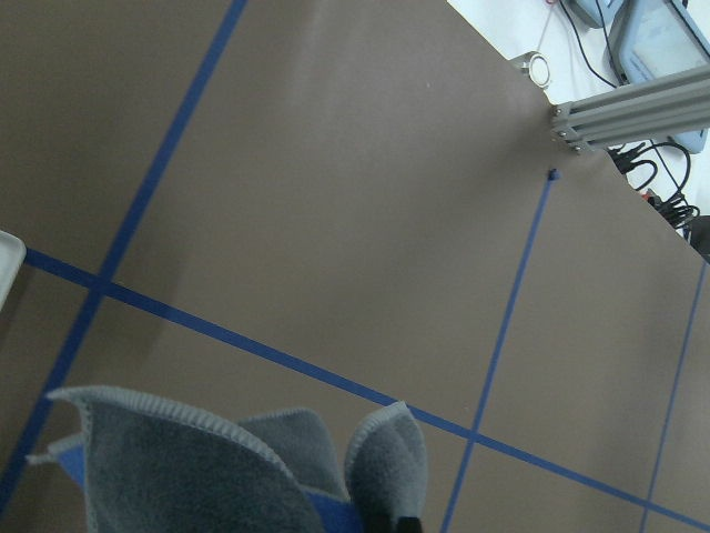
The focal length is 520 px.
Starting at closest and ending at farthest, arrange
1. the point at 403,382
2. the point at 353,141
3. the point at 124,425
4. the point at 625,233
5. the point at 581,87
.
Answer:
the point at 124,425
the point at 353,141
the point at 403,382
the point at 625,233
the point at 581,87

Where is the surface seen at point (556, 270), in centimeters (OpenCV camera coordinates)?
(24.8, 0.1, 63.8)

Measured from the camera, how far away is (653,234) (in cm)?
75.9

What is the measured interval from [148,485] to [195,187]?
289 millimetres

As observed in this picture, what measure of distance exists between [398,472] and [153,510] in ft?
0.237

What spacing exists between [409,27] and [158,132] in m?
0.273

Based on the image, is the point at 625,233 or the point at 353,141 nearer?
the point at 353,141

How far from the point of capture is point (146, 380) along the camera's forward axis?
0.382 metres

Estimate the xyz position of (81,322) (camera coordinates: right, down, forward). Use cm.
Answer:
(-19.0, 3.7, 35.7)

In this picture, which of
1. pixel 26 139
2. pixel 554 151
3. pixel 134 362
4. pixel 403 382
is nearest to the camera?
pixel 26 139

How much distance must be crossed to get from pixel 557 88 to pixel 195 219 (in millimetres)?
624

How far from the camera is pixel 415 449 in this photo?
17.0 centimetres

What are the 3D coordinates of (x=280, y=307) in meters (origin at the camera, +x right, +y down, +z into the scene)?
(-0.064, 0.032, 0.438)

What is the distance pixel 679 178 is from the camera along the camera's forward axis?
984mm

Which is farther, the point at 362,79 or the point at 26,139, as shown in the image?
the point at 362,79

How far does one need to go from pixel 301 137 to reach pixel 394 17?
0.534 ft

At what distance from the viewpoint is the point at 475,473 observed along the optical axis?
0.567 m

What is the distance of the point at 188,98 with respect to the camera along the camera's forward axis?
1.294 ft

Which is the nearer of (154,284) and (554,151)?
(154,284)

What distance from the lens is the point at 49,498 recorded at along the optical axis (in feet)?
1.144

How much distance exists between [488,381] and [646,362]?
32.7 centimetres

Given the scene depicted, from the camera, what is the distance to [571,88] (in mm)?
802

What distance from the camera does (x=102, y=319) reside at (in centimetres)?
36.5
